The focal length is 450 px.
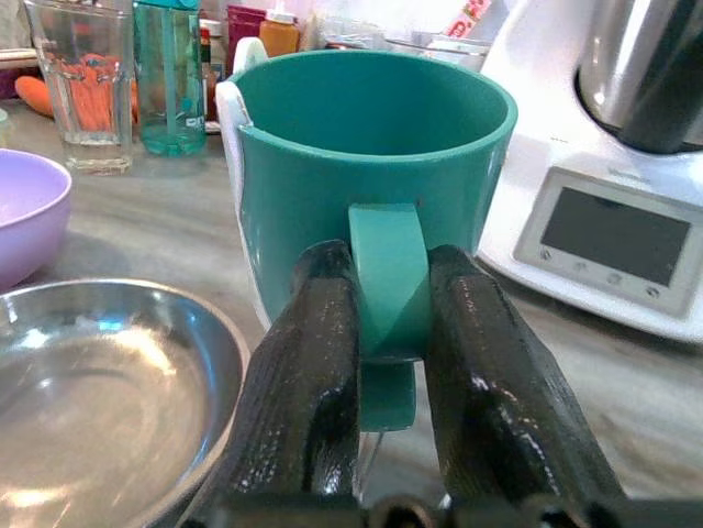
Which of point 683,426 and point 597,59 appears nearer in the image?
point 683,426

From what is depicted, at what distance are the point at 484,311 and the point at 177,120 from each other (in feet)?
1.58

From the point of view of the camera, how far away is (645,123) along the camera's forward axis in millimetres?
313

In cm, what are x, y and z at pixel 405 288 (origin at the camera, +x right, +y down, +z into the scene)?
(1.0, 0.5, 8.1)

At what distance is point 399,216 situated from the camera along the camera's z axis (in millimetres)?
92

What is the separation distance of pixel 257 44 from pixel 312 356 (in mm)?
118

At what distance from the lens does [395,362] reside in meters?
0.08

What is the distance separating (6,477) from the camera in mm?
166

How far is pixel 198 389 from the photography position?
0.659ft

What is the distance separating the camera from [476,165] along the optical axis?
0.316 ft

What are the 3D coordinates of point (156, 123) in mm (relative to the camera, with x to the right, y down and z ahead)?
(-207, -142, 466)

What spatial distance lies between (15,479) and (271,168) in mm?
165

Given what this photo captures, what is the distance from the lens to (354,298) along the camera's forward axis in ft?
0.24

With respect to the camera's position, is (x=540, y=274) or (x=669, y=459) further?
(x=540, y=274)

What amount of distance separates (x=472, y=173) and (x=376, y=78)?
0.246ft

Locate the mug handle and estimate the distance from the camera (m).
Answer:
(386,286), 0.081 m

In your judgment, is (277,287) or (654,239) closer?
(277,287)

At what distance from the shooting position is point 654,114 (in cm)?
30.5
